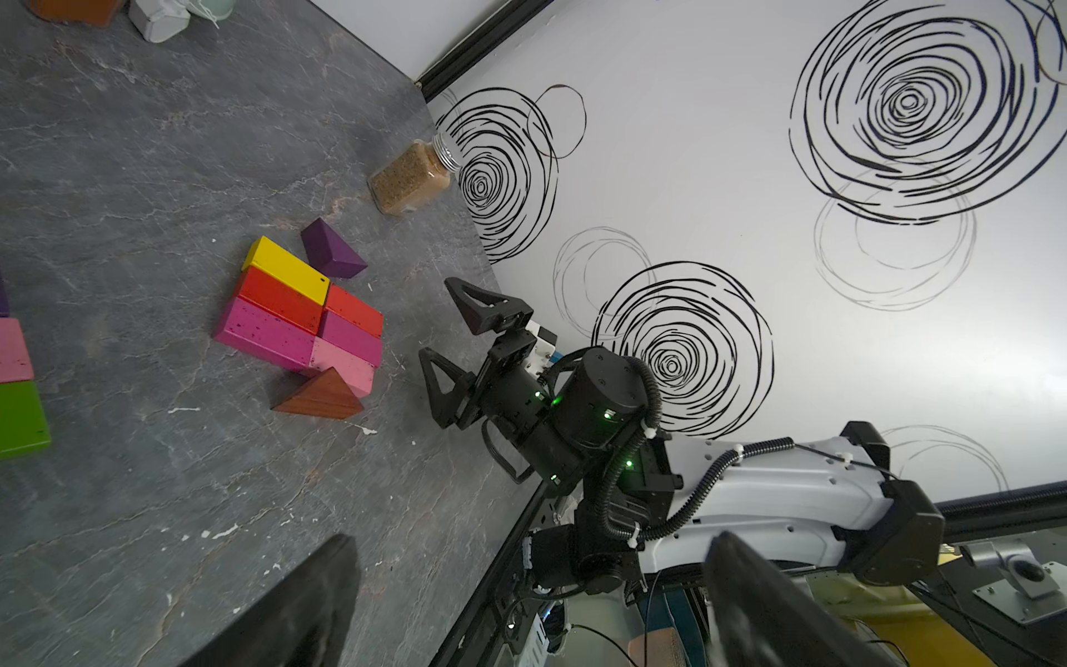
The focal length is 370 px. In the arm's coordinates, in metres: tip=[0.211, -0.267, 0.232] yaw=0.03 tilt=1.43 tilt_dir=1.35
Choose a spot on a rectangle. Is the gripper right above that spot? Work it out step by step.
Rectangle: pixel (339, 329)
Spot straight below the gripper: (117, 646)
Error right in the image ≈ 0.018 m
Error up in the image ≈ 0.214 m
Image right, in the arm's axes = (cos(yaw), sin(yaw)) = (cos(0.03), sin(0.03)) = (1.000, 0.030)
Image up, in the arm's axes = (-sin(yaw), cos(yaw)) = (-0.030, 1.000)
Move = error right · image right + error up · image up = 0.018 · (1.000, 0.030) + 0.214 · (-0.030, 1.000) = (0.012, 0.215) m
New position = tip + move = (0.211, -0.267) + (0.012, 0.215) = (0.223, -0.052) m
Distance to move = √(0.012² + 0.215²) = 0.215 m
Lined up (within 0.02 m)? 0.215 ≥ 0.02, so no
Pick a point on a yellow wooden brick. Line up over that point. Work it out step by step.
Yellow wooden brick: pixel (268, 255)
Spot straight below the gripper: (117, 646)
Error right in the image ≈ -0.057 m, after correcting for the viewing angle (in raw pixels, the point is right of the landing spot)
Error up in the image ≈ 0.224 m
Image right, in the arm's axes = (cos(yaw), sin(yaw)) = (cos(0.03), sin(0.03)) = (1.000, 0.030)
Image up, in the arm's axes = (-sin(yaw), cos(yaw)) = (-0.030, 1.000)
Move = error right · image right + error up · image up = -0.057 · (1.000, 0.030) + 0.224 · (-0.030, 1.000) = (-0.064, 0.222) m
New position = tip + move = (0.211, -0.267) + (-0.064, 0.222) = (0.147, -0.045) m
Distance to move = √((-0.064)² + 0.222²) = 0.231 m
Lined up before the move (within 0.02 m)? 0.231 ≥ 0.02, so no
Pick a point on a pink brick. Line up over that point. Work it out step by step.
Pink brick: pixel (253, 332)
Spot straight below the gripper: (117, 646)
Error right in the image ≈ -0.034 m, after correcting for the viewing angle (in raw pixels, the point is right of the landing spot)
Error up in the image ≈ 0.161 m
Image right, in the arm's axes = (cos(yaw), sin(yaw)) = (cos(0.03), sin(0.03)) = (1.000, 0.030)
Image up, in the arm's axes = (-sin(yaw), cos(yaw)) = (-0.030, 1.000)
Move = error right · image right + error up · image up = -0.034 · (1.000, 0.030) + 0.161 · (-0.030, 1.000) = (-0.039, 0.160) m
New position = tip + move = (0.211, -0.267) + (-0.039, 0.160) = (0.172, -0.107) m
Distance to move = √((-0.039)² + 0.160²) = 0.165 m
Lined up before the move (within 0.02 m)? 0.165 ≥ 0.02, so no
